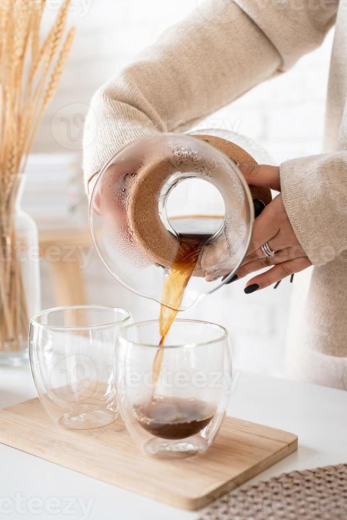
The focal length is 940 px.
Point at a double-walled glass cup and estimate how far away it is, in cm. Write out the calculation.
Pixel: (173, 385)
Edge pixels: (170, 457), (176, 319)
Size in pixels = sqrt((176 - 170)^2 + (457 - 319)^2) = 138 px
Actual size: about 10.0 cm
Distance = focal length * actual size / size in pixels = 940 * 10.0 / 138 = 68.1 cm
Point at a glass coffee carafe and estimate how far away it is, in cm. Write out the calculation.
Pixel: (176, 212)
Edge pixels: (116, 277), (245, 137)
Size in pixels = sqrt((245 - 116)^2 + (277 - 137)^2) = 190 px
Actual size: about 14.8 cm
Distance = focal length * actual size / size in pixels = 940 * 14.8 / 190 = 73.2 cm
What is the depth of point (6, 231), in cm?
97.0
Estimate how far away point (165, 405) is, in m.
0.67
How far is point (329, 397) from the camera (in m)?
0.84
